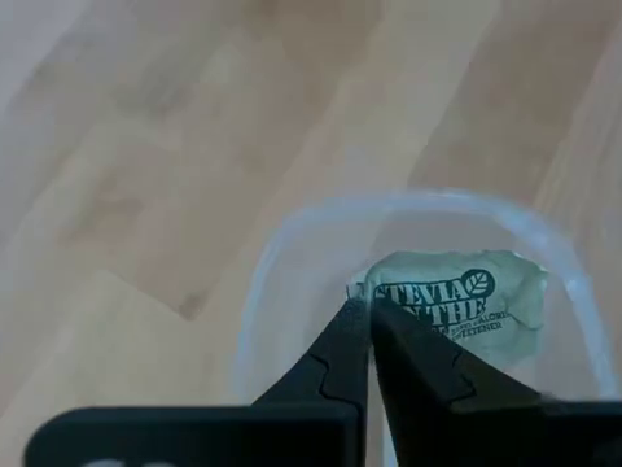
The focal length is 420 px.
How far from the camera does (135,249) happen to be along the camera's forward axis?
0.566 feet

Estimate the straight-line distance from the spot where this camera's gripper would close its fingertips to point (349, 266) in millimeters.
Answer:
50

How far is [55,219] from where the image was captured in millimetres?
181

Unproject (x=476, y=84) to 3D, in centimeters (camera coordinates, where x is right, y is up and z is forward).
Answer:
(6.9, 6.1, 17.1)

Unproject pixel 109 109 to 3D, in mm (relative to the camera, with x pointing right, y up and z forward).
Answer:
(-91, 56, 193)

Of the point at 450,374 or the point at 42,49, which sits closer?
the point at 450,374

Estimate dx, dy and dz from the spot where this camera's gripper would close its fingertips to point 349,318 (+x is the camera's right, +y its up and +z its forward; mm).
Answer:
(-6, 2, -17)

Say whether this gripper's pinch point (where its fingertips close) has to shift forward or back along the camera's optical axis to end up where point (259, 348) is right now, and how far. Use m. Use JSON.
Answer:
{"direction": "forward", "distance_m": 0.046}

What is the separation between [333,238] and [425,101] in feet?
0.227

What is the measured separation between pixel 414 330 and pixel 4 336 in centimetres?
16.8

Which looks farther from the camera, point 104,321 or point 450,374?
point 104,321

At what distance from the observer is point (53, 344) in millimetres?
166

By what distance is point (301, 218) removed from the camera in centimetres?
16.6

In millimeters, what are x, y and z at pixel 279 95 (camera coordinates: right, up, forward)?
(-14, 60, 183)

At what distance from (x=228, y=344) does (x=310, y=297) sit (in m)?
0.035

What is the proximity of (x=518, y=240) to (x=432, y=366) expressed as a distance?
0.103m

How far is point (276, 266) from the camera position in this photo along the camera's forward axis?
0.162 meters

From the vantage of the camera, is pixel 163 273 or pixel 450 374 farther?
pixel 163 273

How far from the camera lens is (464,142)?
16.5 cm

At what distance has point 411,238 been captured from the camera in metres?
0.158

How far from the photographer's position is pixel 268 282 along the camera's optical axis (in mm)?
161

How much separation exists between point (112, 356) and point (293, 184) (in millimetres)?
96

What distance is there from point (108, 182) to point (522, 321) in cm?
16.7

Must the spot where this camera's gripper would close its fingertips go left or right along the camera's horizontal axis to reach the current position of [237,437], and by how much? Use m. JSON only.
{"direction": "left", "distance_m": 0.021}

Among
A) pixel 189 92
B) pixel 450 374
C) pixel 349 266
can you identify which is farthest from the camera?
pixel 189 92

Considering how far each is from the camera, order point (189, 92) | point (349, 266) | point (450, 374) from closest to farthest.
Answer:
point (450, 374) < point (349, 266) < point (189, 92)

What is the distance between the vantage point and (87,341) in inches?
6.49
